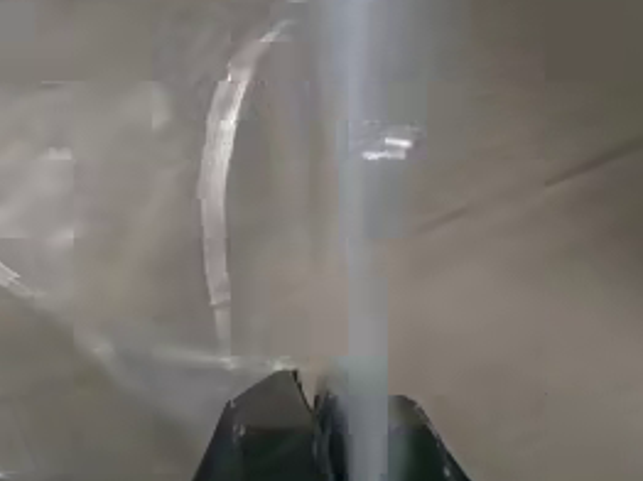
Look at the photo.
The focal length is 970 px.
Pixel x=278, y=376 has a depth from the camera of 0.087 metres.
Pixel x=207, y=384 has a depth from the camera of 0.103 metres.
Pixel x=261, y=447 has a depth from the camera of 0.077 metres.
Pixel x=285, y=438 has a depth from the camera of 0.078 metres.
